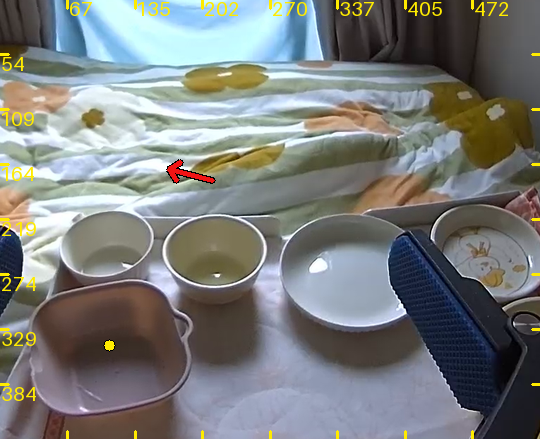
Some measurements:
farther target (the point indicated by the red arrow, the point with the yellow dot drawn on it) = The point indicated by the red arrow
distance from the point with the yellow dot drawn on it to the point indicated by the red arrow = 60 centimetres
